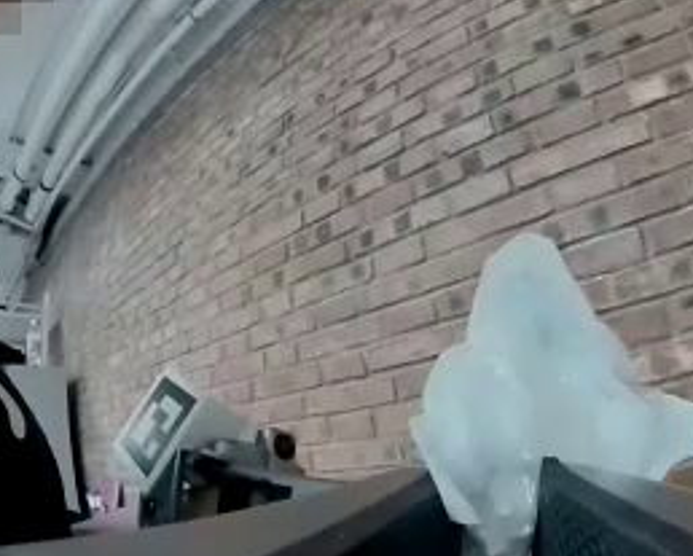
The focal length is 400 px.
Question: camera to the spot at (x=404, y=546) longer than camera to the spot at (x=286, y=33)?
1) No
2) Yes
Answer: 1)

Question: Which one is closer to the lens, the spot at (x=135, y=194) or the spot at (x=683, y=192), in this image?
1) the spot at (x=135, y=194)
2) the spot at (x=683, y=192)
Answer: 2)

Question: what is distance of the spot at (x=366, y=84) to the camera
1) 259.8 cm
2) 153.8 cm
3) 91.1 cm
4) 54.0 cm
Answer: 3)

Question: From the camera, how far is the spot at (x=307, y=167)?
1) 183.2 cm
2) 99.6 cm
3) 29.4 cm
4) 54.1 cm
Answer: 2)

Question: Any idea how far the spot at (x=135, y=194) is from the spot at (x=286, y=33)?
1) 50.7 cm
2) 98.5 cm
Answer: 2)

Question: Is it more than 70 cm from the camera to the spot at (x=353, y=49)?
1) No
2) Yes
Answer: 2)

Question: Give me the direct distance from the spot at (x=366, y=84) to the spot at (x=404, y=546).
1) 97.2 cm
2) 55.2 cm
Answer: 1)

Question: How far is the spot at (x=683, y=192) to the spot at (x=353, y=49)?
1) 84.5 cm
2) 404.9 cm
3) 142.4 cm
4) 240.1 cm
Answer: 1)

